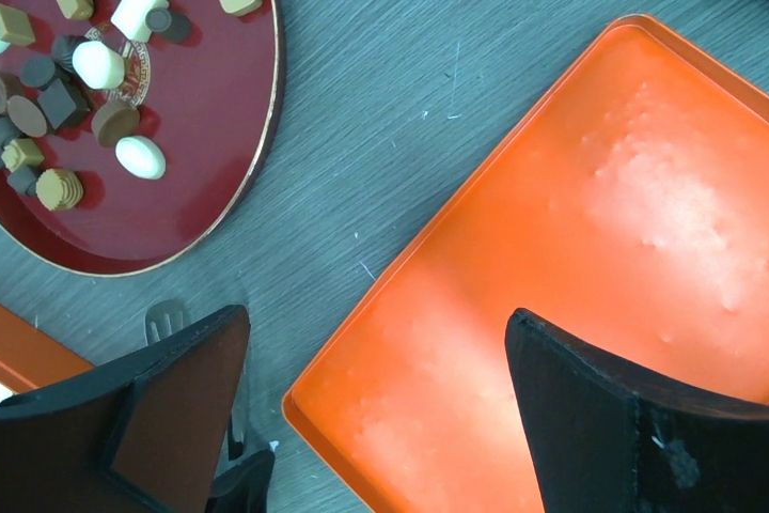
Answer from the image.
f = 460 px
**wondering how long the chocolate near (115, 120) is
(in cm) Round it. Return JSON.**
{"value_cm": 3}

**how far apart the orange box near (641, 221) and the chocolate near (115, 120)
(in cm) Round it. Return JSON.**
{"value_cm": 35}

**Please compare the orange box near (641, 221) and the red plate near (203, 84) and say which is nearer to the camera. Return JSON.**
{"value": "orange box"}

